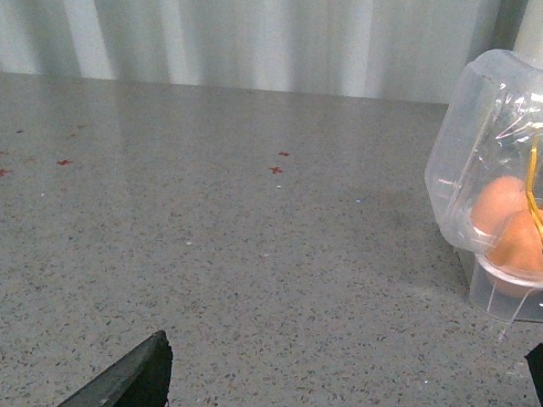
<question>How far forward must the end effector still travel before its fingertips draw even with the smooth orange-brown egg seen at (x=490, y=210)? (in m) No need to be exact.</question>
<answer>0.14</answer>
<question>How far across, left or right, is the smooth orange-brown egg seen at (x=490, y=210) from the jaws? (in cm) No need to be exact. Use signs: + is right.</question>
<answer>+9</answer>
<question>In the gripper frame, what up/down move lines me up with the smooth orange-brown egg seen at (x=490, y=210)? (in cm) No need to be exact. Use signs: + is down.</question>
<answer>+3</answer>
